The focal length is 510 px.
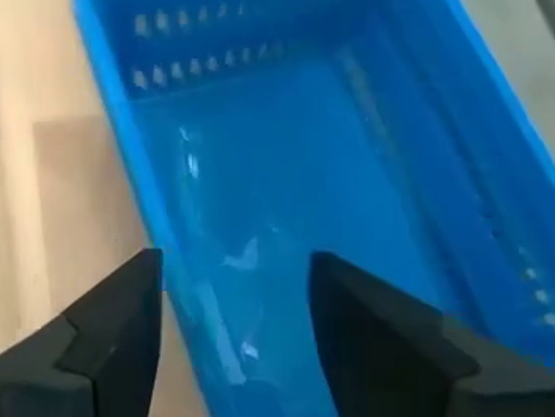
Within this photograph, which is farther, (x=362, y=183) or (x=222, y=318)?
(x=362, y=183)

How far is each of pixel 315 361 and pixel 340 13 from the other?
0.133 meters

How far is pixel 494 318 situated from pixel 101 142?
0.154 meters

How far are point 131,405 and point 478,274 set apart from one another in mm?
151

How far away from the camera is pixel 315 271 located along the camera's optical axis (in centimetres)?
10.5

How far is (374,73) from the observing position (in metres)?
0.217

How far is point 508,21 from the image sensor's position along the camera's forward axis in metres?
1.243

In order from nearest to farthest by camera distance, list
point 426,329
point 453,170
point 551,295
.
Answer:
point 426,329, point 551,295, point 453,170

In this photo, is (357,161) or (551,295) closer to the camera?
(551,295)

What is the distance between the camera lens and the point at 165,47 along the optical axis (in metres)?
0.183

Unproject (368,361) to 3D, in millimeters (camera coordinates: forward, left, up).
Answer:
(83, -14, -24)

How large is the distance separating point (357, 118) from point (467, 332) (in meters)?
0.153

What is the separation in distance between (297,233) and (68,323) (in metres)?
0.132

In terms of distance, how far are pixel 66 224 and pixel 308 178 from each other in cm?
9.4

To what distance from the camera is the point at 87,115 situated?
18.4 centimetres

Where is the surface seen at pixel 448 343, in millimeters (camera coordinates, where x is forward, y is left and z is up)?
(73, -22, -18)

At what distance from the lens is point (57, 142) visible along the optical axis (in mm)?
177

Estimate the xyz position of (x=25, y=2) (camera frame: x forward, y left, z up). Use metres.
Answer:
(0.191, 0.102, 0.084)

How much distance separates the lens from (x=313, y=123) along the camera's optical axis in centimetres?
21.4

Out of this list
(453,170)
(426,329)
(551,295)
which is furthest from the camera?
(453,170)

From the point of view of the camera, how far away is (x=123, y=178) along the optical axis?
0.181 meters

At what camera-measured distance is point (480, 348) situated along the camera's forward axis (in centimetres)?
7.2

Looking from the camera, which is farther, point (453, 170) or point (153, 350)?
point (453, 170)
